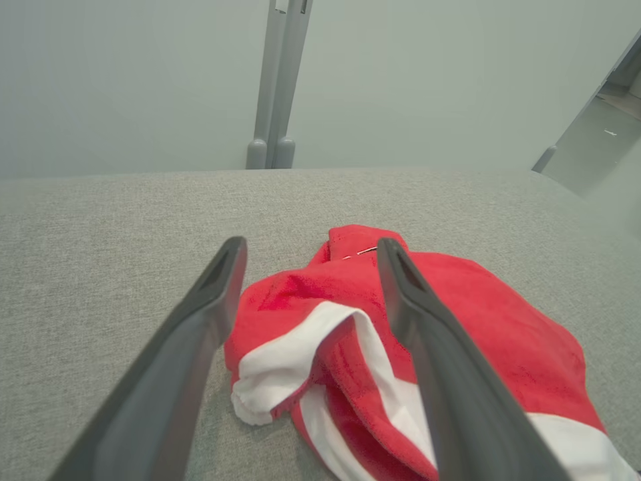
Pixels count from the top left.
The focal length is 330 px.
Tell me which of point (268, 218) and point (588, 78) sits nearer to the lens. point (268, 218)
How far away from the viewer does point (580, 427) sit, in mm? Number only. 155
Please report how much more distance separates the camera from point (199, 118) than from point (460, 286). (Unit: mm) Number only. 372
Quick one: depth of point (64, 118), in mm? Number only. 466
From this vantage point, how far off is point (100, 133), in mm? Number only. 503
